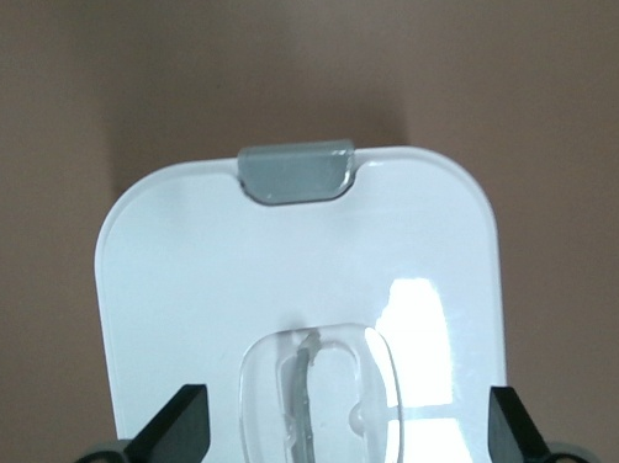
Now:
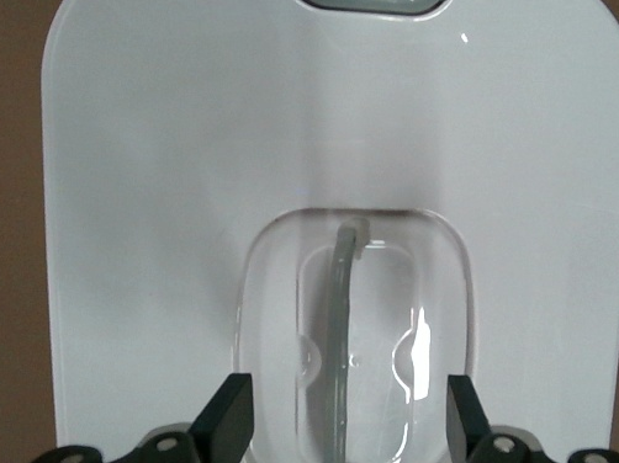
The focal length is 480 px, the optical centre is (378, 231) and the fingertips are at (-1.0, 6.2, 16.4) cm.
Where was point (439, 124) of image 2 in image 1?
[358, 266]
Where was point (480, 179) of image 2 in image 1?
[390, 296]
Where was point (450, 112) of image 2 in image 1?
[364, 257]
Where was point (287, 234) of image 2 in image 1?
[267, 349]
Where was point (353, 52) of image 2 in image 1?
[295, 229]
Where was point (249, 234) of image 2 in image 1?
[241, 354]
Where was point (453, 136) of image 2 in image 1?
[368, 271]
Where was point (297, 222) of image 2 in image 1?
[272, 341]
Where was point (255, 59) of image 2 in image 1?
[232, 244]
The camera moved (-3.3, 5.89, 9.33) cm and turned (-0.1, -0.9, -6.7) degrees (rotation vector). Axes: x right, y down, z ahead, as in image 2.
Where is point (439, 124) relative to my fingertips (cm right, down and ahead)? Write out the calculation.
Match in image 1: (358, 266)
Lens distortion: small
Without the rotation = (358, 266) rotated by (0.1, 0.9, 6.7) degrees = (362, 263)
Disparity in y = 263 − 124 = 139 px
Pixels from centre = 263 − 231 = 32 px
Depth = (focal length × move down − pixels from centre × move ahead) / disparity = (480 × 5.89 − 32 × 9.33) / 139 = (2827.2 − 298.56) / 139 = 2528.64 / 139 = 18.2 cm
Right of the camera = (x − centre x) × depth / focal length = (439 − 378) × 18.2 / 480 = 2.3 cm
Down from the camera = (y − centre y) × depth / focal length = (124 − 231) × 18.2 / 480 = -4.1 cm
Offset = (right, down, depth) − fingertips = (2.3, -4.1, 18.2) − (-1.0, 6.2, 16.4) = (3.3, -10.3, 1.8) cm
If I closed now, would that point be between the fingertips? no
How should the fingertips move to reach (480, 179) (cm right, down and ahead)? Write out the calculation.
Match in image 1: (390, 296)
Lens distortion: small
Without the rotation = (390, 296) rotated by (0.1, 0.9, 6.7) degrees = (390, 297)
Disparity in y = 297 − 179 = 118 px
Pixels from centre = 297 − 231 = 66 px
Depth = (focal length × move down − pixels from centre × move ahead) / disparity = (480 × 5.89 − 66 × 9.33) / 118 = (2827.2 − 615.78) / 118 = 2211.42 / 118 = 18.7 cm
Right of the camera = (x − centre x) × depth / focal length = (480 − 378) × 18.7 / 480 = 4.0 cm
Down from the camera = (y − centre y) × depth / focal length = (179 − 231) × 18.7 / 480 = -2.0 cm
Offset = (right, down, depth) − fingertips = (4.0, -2.0, 18.7) − (-1.0, 6.2, 16.4) = (5.0, -8.2, 2.3) cm
If I closed now, would that point be between the fingertips? no
